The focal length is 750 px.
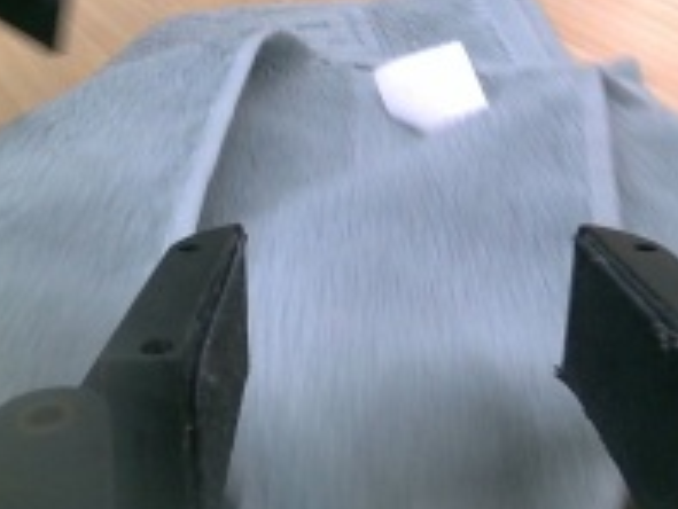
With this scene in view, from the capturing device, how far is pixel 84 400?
70 mm

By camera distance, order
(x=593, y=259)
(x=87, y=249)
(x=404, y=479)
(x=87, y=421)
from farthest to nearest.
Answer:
(x=87, y=249)
(x=404, y=479)
(x=593, y=259)
(x=87, y=421)

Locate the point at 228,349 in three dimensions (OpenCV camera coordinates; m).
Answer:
(-0.013, 0.011, 0.091)

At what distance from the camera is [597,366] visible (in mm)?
95

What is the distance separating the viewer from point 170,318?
8.1 centimetres

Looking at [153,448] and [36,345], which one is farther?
[36,345]

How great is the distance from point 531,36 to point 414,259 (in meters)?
0.116

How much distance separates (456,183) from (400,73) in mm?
54

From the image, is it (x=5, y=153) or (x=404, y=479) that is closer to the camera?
(x=404, y=479)

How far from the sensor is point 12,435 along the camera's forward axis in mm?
65

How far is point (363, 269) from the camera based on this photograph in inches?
8.22

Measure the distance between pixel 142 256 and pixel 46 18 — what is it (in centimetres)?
7.8

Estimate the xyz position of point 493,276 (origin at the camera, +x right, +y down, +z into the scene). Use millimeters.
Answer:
(41, 6, 200)

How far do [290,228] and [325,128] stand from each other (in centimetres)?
4.9

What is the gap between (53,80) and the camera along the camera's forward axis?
330 mm

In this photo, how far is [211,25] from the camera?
32.3 centimetres

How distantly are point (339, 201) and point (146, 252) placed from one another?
6.3 centimetres

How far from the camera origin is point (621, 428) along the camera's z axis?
0.089 m

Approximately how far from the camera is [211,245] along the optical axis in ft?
0.335

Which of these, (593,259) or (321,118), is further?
(321,118)

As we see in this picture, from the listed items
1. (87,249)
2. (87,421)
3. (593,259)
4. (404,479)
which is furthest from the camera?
(87,249)

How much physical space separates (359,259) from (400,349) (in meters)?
0.033

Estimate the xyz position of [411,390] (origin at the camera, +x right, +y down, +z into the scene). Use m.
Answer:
(0.017, 0.033, 0.181)
